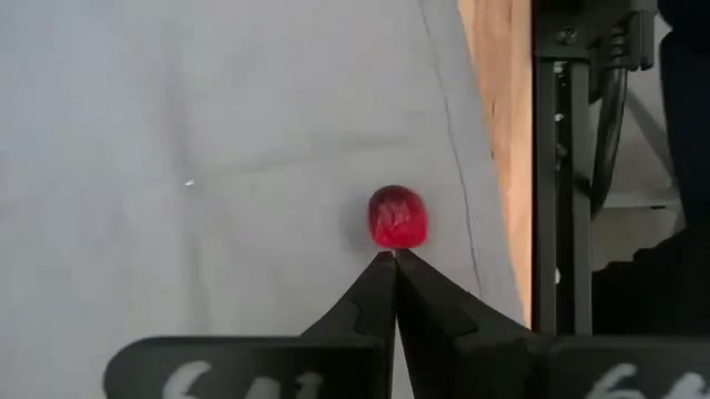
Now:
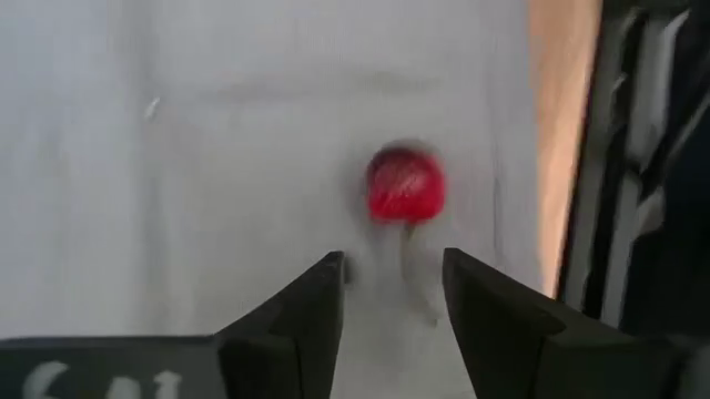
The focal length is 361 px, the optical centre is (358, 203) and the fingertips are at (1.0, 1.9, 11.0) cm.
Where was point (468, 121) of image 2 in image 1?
[437, 164]
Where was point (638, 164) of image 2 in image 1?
[587, 179]
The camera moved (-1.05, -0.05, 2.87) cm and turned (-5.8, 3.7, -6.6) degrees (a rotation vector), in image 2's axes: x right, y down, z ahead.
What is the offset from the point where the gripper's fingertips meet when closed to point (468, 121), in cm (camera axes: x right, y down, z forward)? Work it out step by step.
Match in image 1: (437, 164)
Lens distortion: small
With the camera's turn undone = (437, 164) rotated by (5.8, -3.7, 6.6) degrees = (420, 135)
Parallax in x = 420 - 468 = -48 px
Pixels from centre = 420 - 358 = 62 px
Depth = (focal length * move right - pixels from centre * move ahead) / parallax = (361 * (-1.05) - 62 * 2.87) / (-48) = (-379.05 - 177.94) / (-48) = -556.99 / (-48) = 11.6 cm
Right of the camera = (x - centre x) * depth / focal length = (468 - 358) * 11.6 / 361 = 3.5 cm
Down from the camera = (y - centre y) * depth / focal length = (121 - 203) * 11.6 / 361 = -2.6 cm
Offset = (right, down, depth) - fingertips = (3.5, -2.6, 11.6) - (1.0, 1.9, 11.0) = (2.5, -4.5, 0.6) cm
Between the fingers? no
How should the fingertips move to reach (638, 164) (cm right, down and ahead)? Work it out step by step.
Match in image 1: (587, 179)
Lens distortion: small
With the camera's turn undone = (587, 179) rotated by (5.8, -3.7, 6.6) degrees = (560, 168)
Parallax in x = 560 - 638 = -78 px
Pixels from centre = 560 - 358 = 202 px
Depth = (focal length * move right - pixels from centre * move ahead) / parallax = (361 * (-1.05) - 202 * 2.87) / (-78) = (-379.05 - 579.74) / (-78) = -958.79 / (-78) = 12.3 cm
Right of the camera ~ 9.7 cm
Down from the camera ~ -1.3 cm
Offset = (right, down, depth) - fingertips = (9.7, -1.3, 12.3) - (1.0, 1.9, 11.0) = (8.7, -3.2, 1.3) cm
Between the fingers? no
